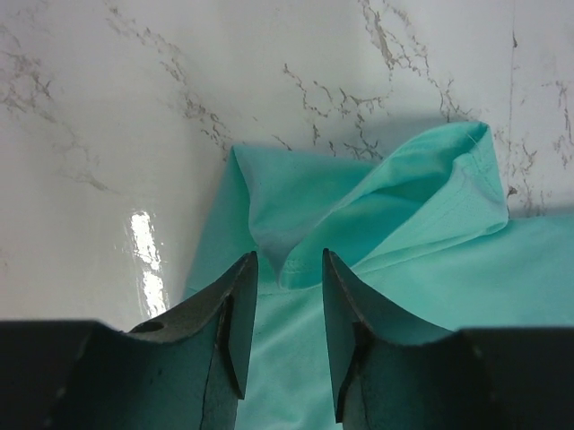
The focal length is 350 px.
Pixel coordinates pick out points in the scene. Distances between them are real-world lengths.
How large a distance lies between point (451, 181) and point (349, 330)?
0.393 ft

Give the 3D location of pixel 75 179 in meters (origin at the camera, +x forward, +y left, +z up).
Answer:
(0.155, 0.096, 0.016)

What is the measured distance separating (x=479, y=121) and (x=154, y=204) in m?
0.179

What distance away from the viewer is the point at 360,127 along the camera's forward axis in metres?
0.181

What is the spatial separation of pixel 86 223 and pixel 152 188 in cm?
3.3

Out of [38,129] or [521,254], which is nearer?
[38,129]

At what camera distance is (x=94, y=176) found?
15.7 centimetres

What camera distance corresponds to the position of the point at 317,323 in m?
0.198

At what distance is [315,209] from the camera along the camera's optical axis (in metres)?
0.169

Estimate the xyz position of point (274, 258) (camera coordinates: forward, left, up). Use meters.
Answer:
(0.150, 0.007, -0.018)

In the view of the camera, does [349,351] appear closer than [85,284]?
Yes

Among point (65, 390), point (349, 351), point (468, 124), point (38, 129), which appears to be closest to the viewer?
point (65, 390)

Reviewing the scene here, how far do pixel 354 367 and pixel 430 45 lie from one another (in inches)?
6.80

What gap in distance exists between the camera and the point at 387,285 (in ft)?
0.663

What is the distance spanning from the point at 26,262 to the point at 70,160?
5.1 centimetres

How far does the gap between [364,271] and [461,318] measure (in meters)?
0.084

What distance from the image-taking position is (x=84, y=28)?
145 millimetres

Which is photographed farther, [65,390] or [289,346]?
[289,346]

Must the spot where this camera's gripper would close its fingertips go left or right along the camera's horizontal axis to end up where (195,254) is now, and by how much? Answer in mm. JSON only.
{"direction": "left", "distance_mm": 46}

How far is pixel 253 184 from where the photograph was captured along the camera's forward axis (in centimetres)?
16.4

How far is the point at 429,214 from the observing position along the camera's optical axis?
16.8 cm

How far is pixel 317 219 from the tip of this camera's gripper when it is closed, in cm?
2.2

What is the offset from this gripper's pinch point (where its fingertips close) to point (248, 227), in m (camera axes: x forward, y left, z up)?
(0.011, 0.018, 0.013)

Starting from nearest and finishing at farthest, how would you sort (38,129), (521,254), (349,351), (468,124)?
(349,351), (38,129), (468,124), (521,254)

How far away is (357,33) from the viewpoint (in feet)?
0.561

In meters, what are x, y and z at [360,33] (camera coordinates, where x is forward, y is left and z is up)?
(0.171, -0.034, 0.090)

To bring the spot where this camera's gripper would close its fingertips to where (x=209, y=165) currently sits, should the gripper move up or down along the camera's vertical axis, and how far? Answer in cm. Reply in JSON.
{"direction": "up", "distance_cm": 4.3}
